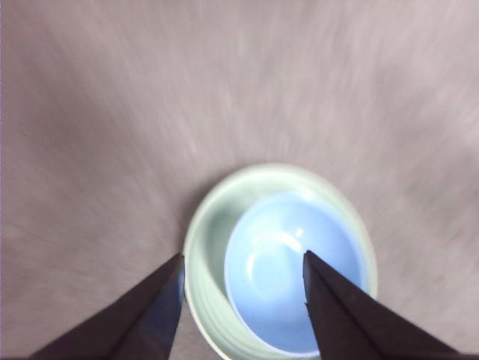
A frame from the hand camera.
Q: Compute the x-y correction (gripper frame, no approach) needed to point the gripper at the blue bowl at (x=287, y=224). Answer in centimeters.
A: right 4.6, down 10.8
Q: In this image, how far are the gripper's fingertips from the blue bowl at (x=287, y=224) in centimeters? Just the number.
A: 26.2
